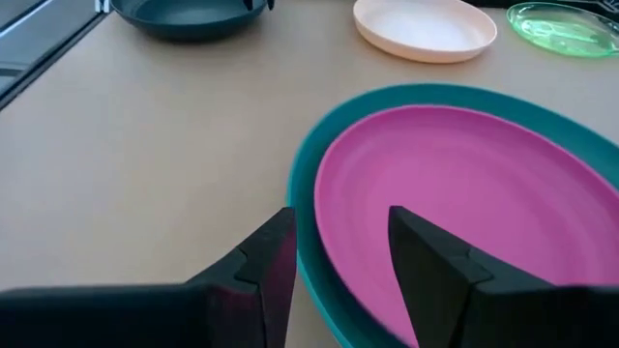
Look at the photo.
[request] Let me know the depth of the teal plate @ (309, 184).
[reply] 209mm
[request] What's the distance from my viewpoint to point (67, 222)?
[reply] 210mm
[request] Point (362, 80) is how far from the camera?
[reply] 342mm
[request] Does point (46, 181) lie beyond 500mm of the camera?
[reply] no
[request] Which is farther out, point (108, 153) or point (270, 261)?
[reply] point (108, 153)
[request] Tell me the distance from the viewpoint to point (446, 115).
[reply] 257mm
[request] What's the z-distance of point (93, 281) from the camera?
[reply] 184mm
